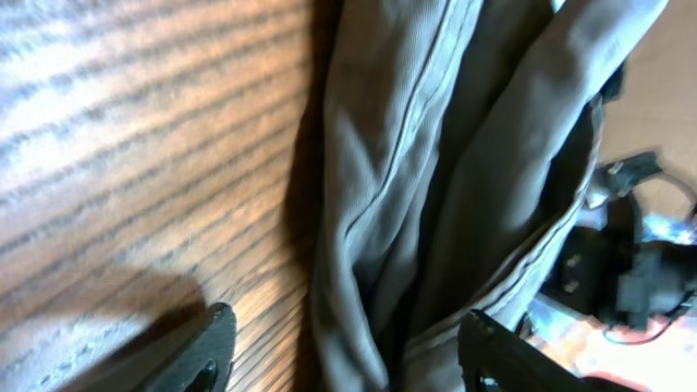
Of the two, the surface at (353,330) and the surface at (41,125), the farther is the surface at (353,330).
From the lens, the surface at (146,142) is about 3.1 inches away.
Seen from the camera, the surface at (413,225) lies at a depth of 5.3 inches.
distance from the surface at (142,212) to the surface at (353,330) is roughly 3.0 inches
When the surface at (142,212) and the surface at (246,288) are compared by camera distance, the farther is the surface at (246,288).
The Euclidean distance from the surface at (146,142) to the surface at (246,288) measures 2.1 inches.
